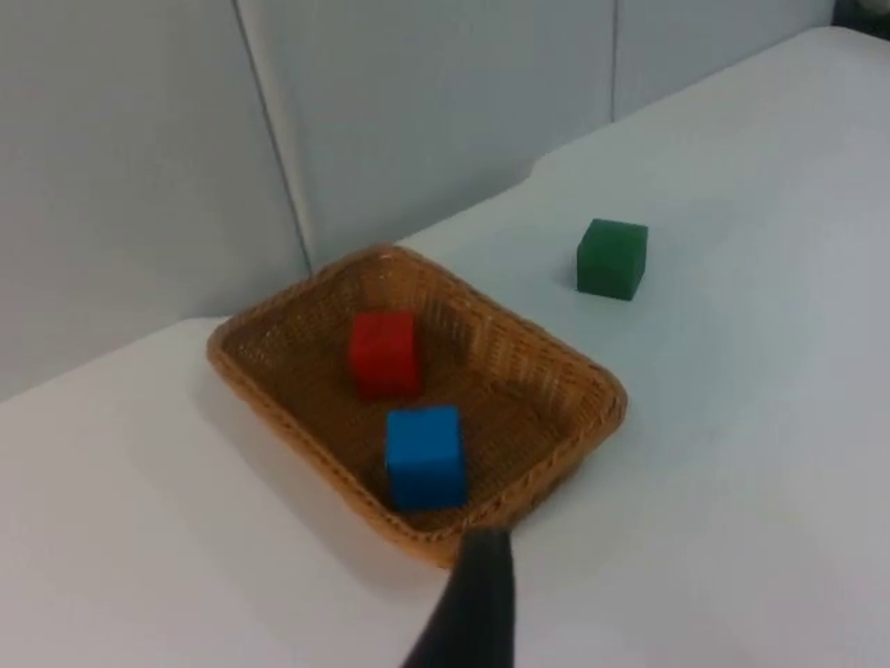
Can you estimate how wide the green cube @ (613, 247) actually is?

58mm

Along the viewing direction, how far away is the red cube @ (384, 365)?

638mm

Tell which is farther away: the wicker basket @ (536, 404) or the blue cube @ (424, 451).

the wicker basket

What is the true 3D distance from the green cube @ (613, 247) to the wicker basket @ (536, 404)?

170mm

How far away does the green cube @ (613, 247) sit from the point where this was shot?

723mm

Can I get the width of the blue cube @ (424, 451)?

49mm

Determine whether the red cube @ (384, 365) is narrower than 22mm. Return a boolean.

false

